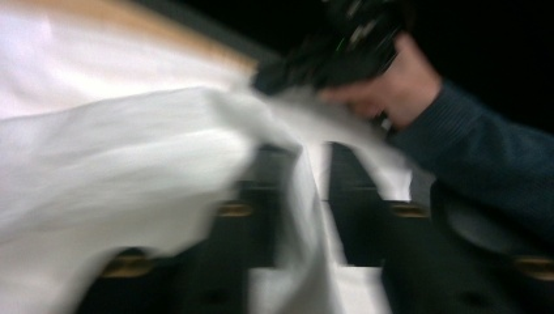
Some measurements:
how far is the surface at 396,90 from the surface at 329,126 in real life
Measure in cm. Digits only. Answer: 7.8
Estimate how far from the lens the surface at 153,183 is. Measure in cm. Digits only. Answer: 20.5
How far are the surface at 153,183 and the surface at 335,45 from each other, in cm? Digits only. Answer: 21.0
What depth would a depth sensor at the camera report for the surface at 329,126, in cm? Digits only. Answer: 32.3
